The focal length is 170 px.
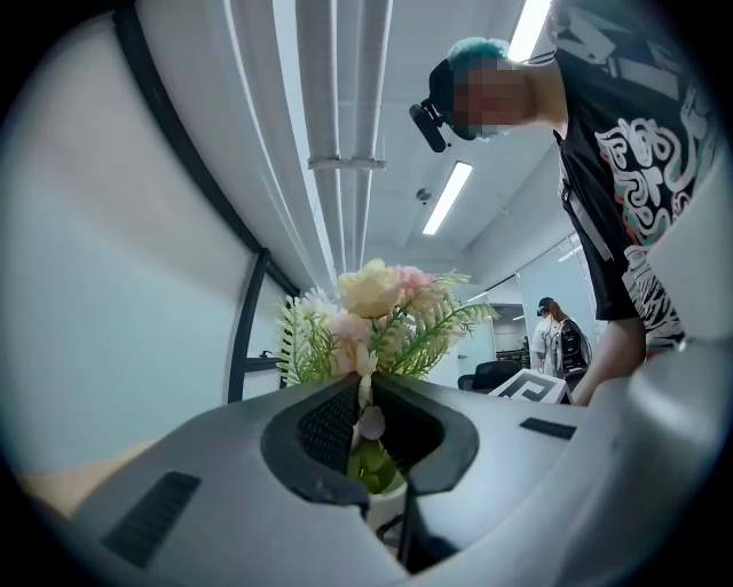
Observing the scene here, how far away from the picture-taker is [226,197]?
29.98 inches

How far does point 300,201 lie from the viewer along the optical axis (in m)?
1.109

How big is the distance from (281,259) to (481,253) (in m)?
3.985

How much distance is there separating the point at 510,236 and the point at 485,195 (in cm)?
95.7

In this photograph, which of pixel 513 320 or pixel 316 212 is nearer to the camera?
pixel 316 212

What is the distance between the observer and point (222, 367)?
875 mm

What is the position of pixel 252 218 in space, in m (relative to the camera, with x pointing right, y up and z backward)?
(-0.716, 0.453, -0.938)

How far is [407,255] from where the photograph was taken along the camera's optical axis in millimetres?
3728

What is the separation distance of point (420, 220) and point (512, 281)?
2355 millimetres

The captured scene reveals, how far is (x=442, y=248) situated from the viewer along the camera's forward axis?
384.3 cm

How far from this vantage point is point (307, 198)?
43.02 inches

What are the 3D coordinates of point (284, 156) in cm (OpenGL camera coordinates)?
(-45.7, 75.7, -78.3)

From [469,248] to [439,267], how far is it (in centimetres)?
108.5

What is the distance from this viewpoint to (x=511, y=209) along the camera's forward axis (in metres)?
2.434

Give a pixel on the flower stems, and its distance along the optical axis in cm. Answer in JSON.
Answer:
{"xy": [370, 423], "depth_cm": 9.0}

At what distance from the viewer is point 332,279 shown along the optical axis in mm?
2394

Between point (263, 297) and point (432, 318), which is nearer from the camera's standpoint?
point (432, 318)
